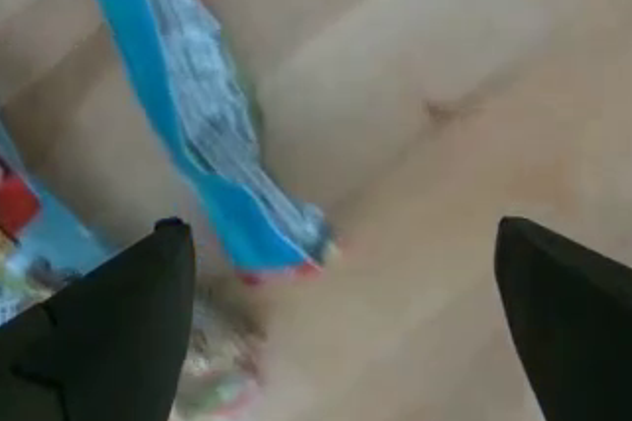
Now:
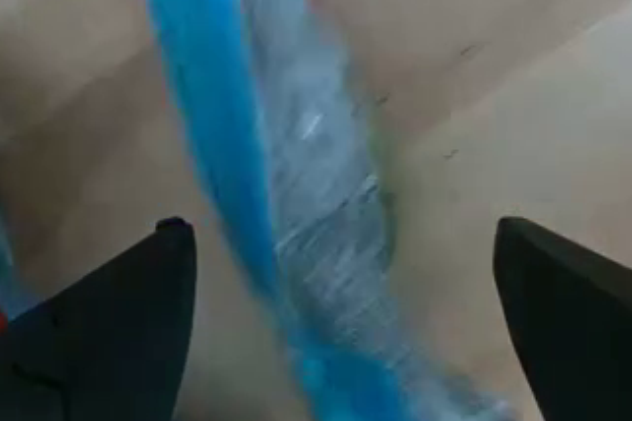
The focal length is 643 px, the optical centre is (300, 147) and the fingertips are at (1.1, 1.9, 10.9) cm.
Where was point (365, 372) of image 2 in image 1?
[247, 207]
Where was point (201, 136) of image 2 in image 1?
[137, 76]
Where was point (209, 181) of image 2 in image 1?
[144, 102]
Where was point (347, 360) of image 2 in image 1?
[232, 198]
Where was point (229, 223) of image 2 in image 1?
[156, 124]
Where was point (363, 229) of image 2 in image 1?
[237, 124]
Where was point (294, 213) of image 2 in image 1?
[194, 116]
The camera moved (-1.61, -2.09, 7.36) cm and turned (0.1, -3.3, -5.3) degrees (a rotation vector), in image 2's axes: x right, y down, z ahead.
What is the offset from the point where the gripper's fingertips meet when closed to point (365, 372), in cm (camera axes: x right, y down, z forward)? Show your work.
In image 1: (247, 207)
Lens distortion: small
With the camera's turn undone = (247, 207) rotated by (-0.1, 3.3, 5.3) degrees = (279, 205)
Shift in y = 205 - 372 = -167 px
Pixels from centre = 205 - 147 = 58 px
Depth = (focal length * move down - pixels from centre * move ahead) / shift = (643 * (-2.09) - 58 * 7.36) / (-167) = (-1343.87 - 426.88) / (-167) = -1770.75 / (-167) = 10.6 cm
Right of the camera = (x - centre x) * depth / focal length = (365 - 300) * 10.6 / 643 = 1.1 cm
Down from the camera = (y - centre y) * depth / focal length = (372 - 147) * 10.6 / 643 = 3.7 cm
From the fingertips = (right, down, depth) - fingertips = (1.1, 3.7, 10.6) - (1.1, 1.9, 10.9) = (0.0, 1.8, -0.3) cm
Would the fingertips close on that exact spot? maybe
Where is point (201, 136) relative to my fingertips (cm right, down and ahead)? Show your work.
In image 1: (137, 76)
Lens distortion: small
With the camera's turn undone = (137, 76) rotated by (-0.1, 3.3, 5.3) degrees = (183, 65)
Shift in y = 65 - 136 = -71 px
Pixels from centre = 65 - 147 = -82 px
Depth = (focal length * move down - pixels from centre * move ahead) / shift = (643 * (-2.09) - (-82) * 7.36) / (-71) = (-1343.87 - (-603.52)) / (-71) = -740.35 / (-71) = 10.4 cm
Right of the camera = (x - centre x) * depth / focal length = (201 - 300) * 10.4 / 643 = -1.6 cm
Down from the camera = (y - centre y) * depth / focal length = (136 - 147) * 10.4 / 643 = -0.2 cm
From the fingertips = (right, down, depth) - fingertips = (-1.6, -0.2, 10.4) - (1.1, 1.9, 10.9) = (-2.7, -2.1, -0.5) cm
Would the fingertips close on that exact spot? no
